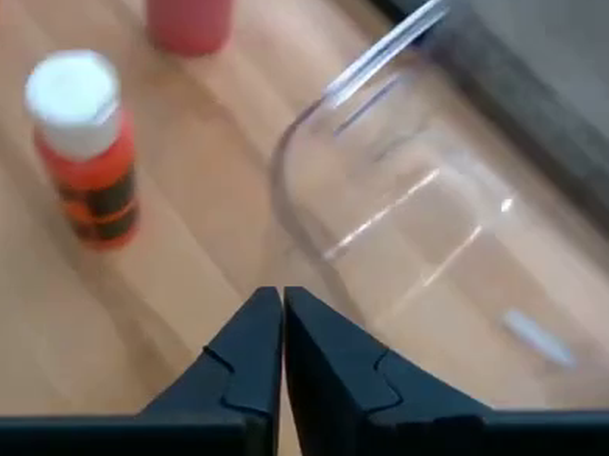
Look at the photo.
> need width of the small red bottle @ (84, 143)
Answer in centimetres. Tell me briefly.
Measured across, the small red bottle @ (84, 143) comes to 3.0 cm.
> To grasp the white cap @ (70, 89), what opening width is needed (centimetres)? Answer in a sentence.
The width across the white cap @ (70, 89) works out to 2.6 cm.
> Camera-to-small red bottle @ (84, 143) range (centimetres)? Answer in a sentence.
In camera coordinates, the small red bottle @ (84, 143) has a depth of 16.0 cm.
